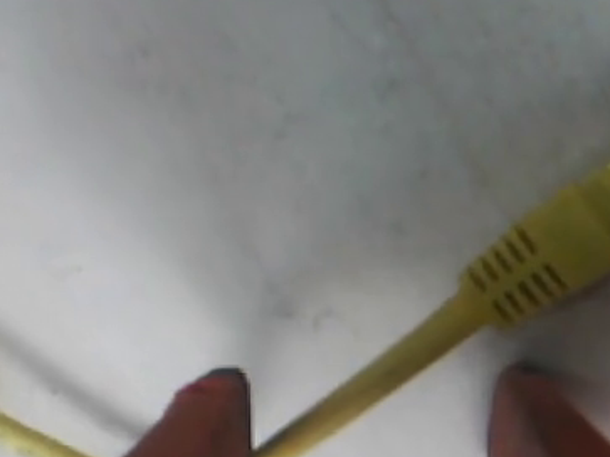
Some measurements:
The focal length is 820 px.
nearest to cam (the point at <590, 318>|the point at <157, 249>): The point at <590, 318>
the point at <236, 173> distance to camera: 135 mm
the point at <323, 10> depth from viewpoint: 119 mm
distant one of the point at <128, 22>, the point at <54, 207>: The point at <54, 207>
